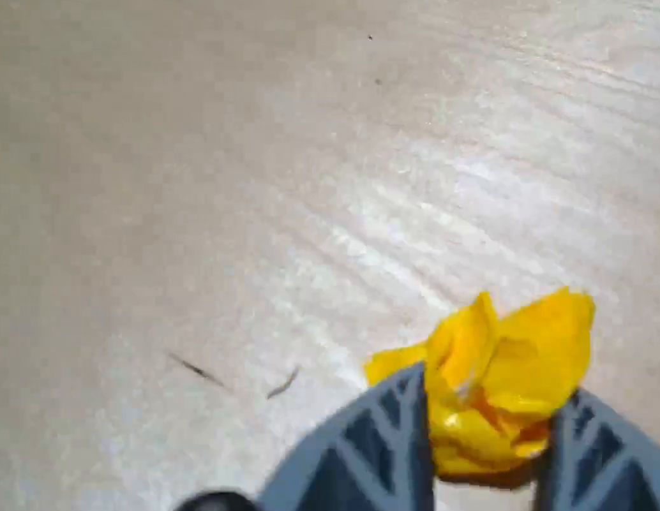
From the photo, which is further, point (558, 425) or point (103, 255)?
point (103, 255)

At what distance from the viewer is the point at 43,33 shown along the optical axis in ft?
0.62

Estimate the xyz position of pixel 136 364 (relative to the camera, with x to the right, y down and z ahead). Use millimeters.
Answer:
(-36, 20, 122)

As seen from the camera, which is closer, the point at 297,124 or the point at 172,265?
the point at 172,265

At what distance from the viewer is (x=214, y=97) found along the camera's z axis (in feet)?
0.57

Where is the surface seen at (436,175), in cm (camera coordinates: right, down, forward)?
(2.6, -2.0, 15.9)

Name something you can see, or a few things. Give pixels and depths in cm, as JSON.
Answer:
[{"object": "yellow crumpled scrap", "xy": [497, 386], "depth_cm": 10.2}]

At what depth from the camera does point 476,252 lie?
0.470ft

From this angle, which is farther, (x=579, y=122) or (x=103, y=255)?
(x=579, y=122)

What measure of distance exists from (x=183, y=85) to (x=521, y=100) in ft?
0.32

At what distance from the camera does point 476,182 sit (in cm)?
15.9

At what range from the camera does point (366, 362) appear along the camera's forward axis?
4.85 inches

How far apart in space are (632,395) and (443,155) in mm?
79

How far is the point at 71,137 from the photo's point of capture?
16.1cm

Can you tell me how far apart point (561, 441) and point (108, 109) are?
137 millimetres

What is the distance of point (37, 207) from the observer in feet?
0.48

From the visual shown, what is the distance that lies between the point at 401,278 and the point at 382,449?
0.167 ft

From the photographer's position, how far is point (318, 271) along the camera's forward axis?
138mm
